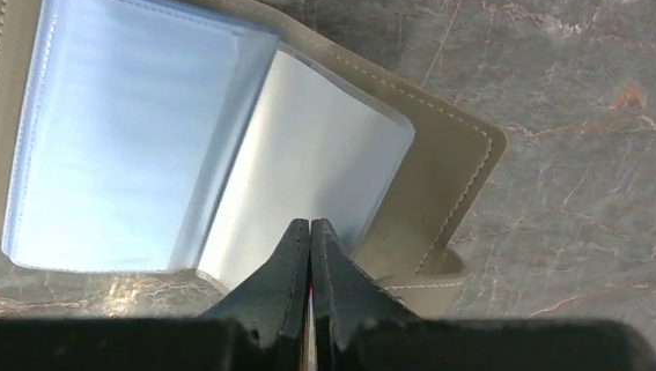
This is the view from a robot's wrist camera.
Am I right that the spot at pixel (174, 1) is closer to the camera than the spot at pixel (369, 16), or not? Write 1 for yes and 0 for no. 1
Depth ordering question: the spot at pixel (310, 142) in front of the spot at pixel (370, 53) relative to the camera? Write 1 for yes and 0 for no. 1
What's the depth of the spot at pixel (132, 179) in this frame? About 15.9 cm
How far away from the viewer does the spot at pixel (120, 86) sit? About 14.3 cm
